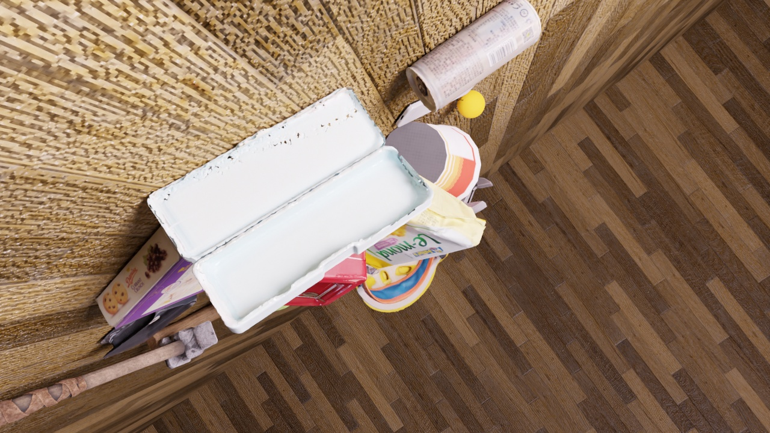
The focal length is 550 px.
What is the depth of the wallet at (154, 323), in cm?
74.7
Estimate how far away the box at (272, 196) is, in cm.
45.3
